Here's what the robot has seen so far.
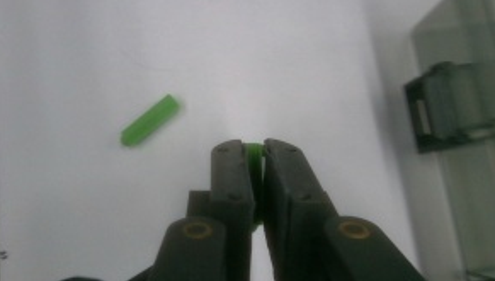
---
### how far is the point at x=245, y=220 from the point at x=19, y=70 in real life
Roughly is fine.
Around 12 centimeters

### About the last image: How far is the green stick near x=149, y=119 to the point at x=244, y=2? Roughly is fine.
Around 6 centimeters

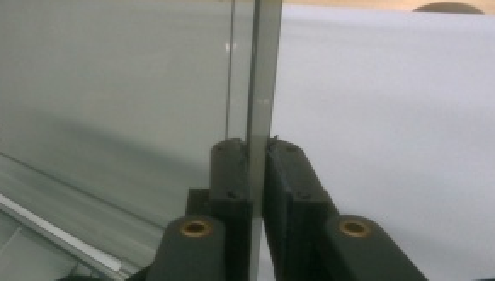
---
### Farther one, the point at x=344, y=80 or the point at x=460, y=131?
The point at x=344, y=80

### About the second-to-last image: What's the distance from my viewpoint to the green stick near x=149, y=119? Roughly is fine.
Around 14 centimeters

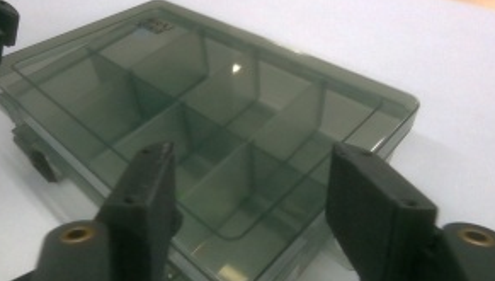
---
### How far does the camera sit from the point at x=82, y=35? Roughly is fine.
Around 24 centimeters

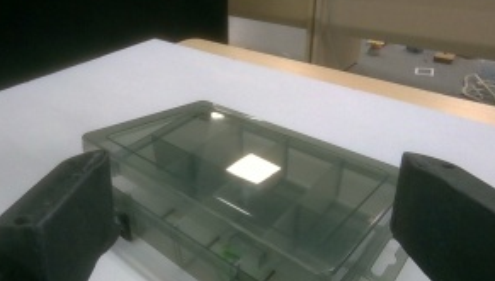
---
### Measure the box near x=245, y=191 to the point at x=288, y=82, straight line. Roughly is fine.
Around 27 centimeters

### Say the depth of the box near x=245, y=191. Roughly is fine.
Around 26 centimeters

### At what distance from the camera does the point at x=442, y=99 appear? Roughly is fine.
Around 50 centimeters

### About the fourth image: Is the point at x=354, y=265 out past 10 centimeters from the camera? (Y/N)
Y

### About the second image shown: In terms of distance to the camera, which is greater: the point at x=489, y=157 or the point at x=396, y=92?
The point at x=396, y=92

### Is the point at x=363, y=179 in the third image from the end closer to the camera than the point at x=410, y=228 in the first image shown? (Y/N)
N

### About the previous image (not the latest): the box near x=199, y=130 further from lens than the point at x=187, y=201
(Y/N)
Y

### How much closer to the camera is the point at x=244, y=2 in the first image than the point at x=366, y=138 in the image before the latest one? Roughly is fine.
3 centimeters

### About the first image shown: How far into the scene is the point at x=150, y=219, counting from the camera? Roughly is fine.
Around 13 centimeters

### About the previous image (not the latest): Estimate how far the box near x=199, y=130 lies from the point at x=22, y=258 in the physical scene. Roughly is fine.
Around 11 centimeters

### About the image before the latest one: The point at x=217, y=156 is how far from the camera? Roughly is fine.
Around 20 centimeters

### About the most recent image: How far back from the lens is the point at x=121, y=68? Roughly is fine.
Around 55 centimeters

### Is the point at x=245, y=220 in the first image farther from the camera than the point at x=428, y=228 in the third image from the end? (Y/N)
N

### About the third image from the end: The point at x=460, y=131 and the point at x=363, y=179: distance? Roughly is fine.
Around 5 centimeters

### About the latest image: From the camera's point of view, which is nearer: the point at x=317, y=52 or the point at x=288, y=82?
The point at x=288, y=82

